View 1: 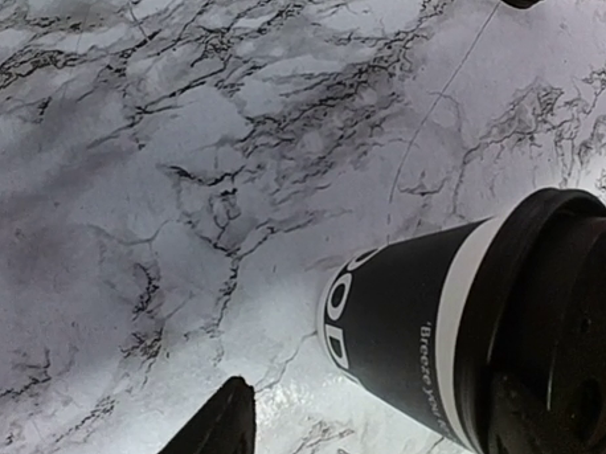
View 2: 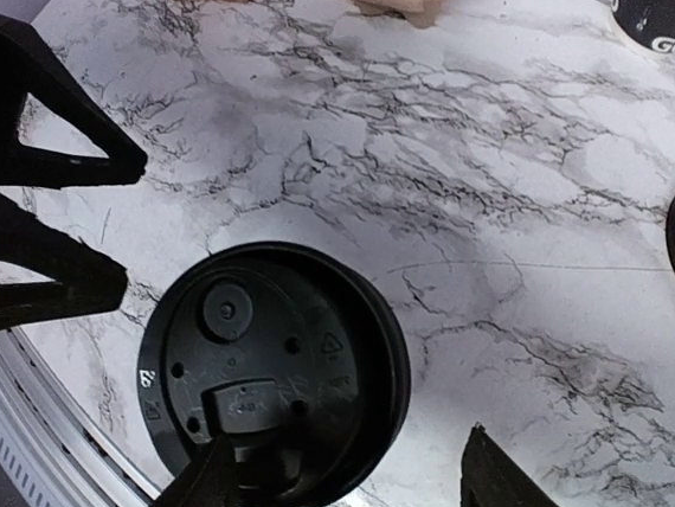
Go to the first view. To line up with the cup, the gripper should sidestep right.
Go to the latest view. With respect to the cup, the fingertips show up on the left side of the frame.
